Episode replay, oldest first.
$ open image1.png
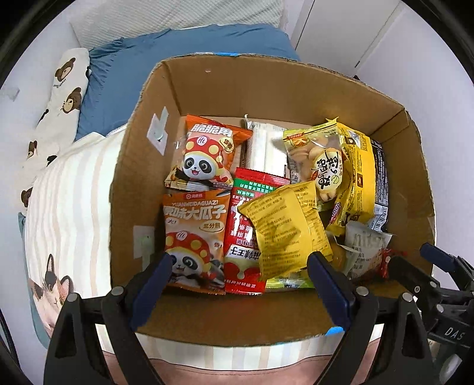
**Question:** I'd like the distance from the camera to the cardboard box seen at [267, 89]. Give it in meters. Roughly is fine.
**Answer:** Roughly 0.18 m

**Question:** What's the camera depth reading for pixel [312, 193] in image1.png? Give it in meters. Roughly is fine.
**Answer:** Roughly 0.18 m

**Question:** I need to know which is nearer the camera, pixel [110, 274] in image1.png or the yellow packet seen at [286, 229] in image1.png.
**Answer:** Pixel [110, 274] in image1.png

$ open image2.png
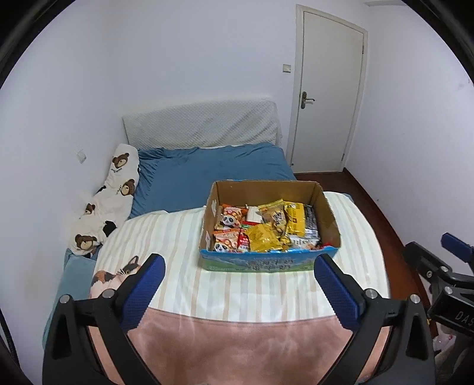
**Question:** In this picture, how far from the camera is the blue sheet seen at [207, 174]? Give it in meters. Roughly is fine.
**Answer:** Roughly 1.37 m

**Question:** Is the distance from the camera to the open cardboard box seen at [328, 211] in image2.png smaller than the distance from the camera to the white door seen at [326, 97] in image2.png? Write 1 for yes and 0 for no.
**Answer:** 1

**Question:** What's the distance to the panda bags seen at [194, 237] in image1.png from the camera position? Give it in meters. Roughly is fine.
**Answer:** Roughly 0.17 m

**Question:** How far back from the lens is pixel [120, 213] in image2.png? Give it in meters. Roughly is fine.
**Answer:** Roughly 1.02 m

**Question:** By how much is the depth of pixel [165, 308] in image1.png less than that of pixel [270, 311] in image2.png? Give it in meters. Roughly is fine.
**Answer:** 0.25 m

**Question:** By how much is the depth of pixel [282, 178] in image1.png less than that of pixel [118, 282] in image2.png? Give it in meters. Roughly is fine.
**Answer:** 0.21 m

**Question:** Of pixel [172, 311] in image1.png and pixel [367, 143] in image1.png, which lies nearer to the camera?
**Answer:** Pixel [172, 311] in image1.png

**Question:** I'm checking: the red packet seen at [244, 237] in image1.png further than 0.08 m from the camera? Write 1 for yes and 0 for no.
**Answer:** 1

